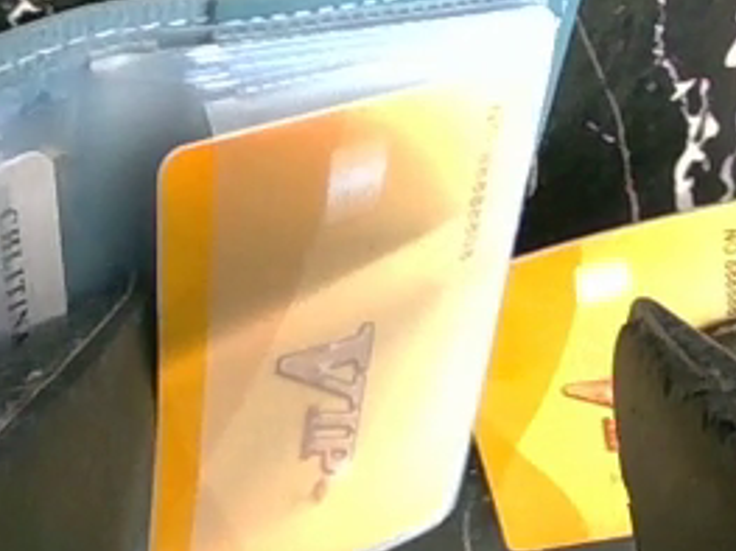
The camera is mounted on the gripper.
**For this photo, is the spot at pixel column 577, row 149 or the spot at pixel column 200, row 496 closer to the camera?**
spot at pixel column 200, row 496

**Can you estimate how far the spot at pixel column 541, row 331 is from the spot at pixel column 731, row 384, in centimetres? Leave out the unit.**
9.4

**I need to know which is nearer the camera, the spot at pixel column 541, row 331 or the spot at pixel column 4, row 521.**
spot at pixel column 4, row 521

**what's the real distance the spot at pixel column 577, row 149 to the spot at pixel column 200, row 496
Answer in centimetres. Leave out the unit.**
8.4

